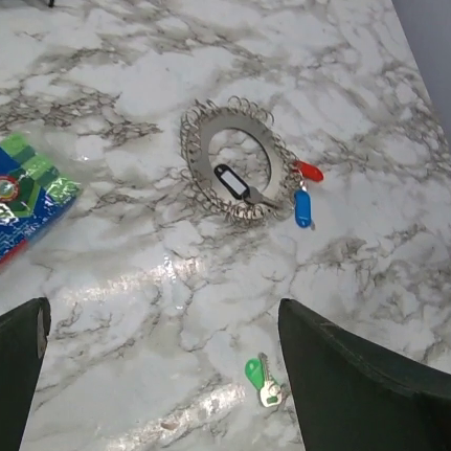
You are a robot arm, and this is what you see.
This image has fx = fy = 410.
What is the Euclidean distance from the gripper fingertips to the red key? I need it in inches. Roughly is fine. 17 inches
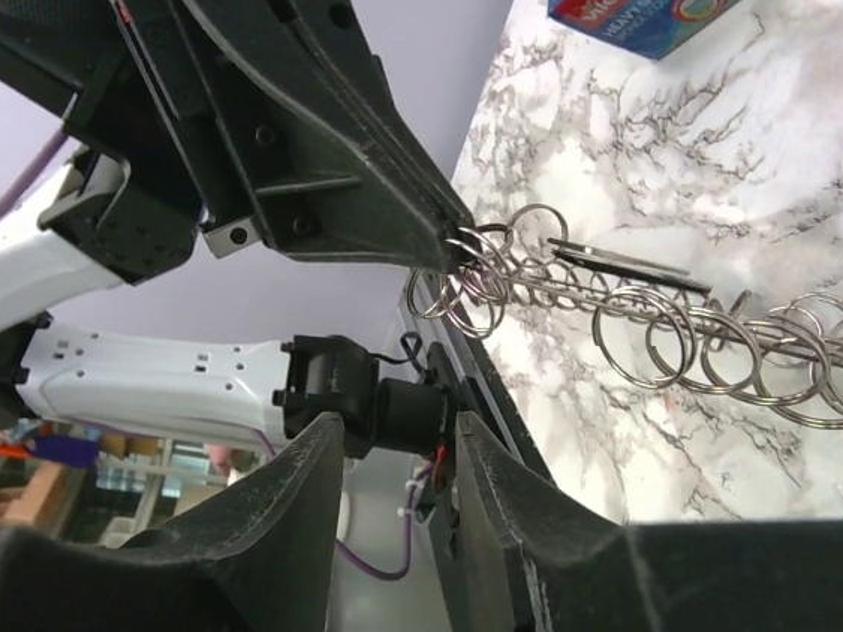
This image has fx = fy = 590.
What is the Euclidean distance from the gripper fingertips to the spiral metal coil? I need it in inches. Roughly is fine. 6 inches
